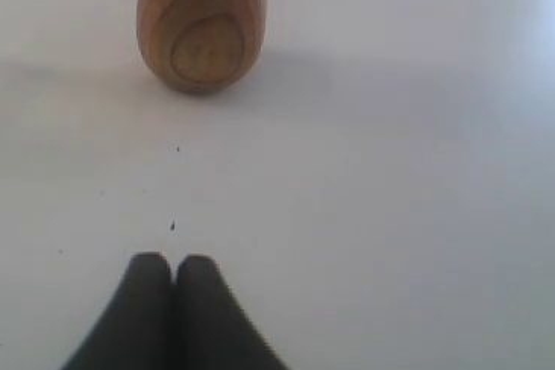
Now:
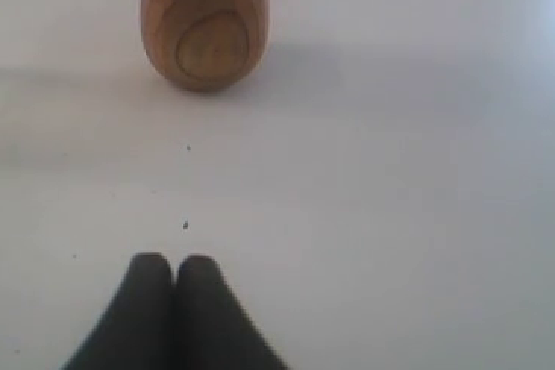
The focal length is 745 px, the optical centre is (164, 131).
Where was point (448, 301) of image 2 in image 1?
[430, 314]
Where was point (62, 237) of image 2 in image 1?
[49, 232]
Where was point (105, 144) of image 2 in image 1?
[95, 141]
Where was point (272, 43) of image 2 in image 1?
[266, 48]
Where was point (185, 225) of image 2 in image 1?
[172, 226]
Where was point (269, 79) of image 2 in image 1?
[262, 85]
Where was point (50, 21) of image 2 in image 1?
[46, 15]
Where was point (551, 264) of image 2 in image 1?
[532, 283]
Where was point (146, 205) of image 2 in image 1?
[134, 204]
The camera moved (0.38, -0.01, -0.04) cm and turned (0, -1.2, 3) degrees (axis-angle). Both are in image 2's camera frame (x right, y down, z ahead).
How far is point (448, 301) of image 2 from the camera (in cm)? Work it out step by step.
In image 1: (430, 314)
Lens distortion: small
Corrected for the turn = (430, 314) rotated by (0, 1.2, -3) degrees = (457, 301)
Shift in x = 457 - 448 = 9 px, too small to triangulate
Depth ≈ 33.3 cm
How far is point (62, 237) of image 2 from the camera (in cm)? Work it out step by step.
In image 1: (49, 232)
Lens distortion: small
Corrected for the turn = (49, 232) rotated by (0, 1.2, -3) degrees = (70, 237)
Shift in x = 70 - 62 = 8 px, too small to triangulate
Depth ≈ 37.3 cm
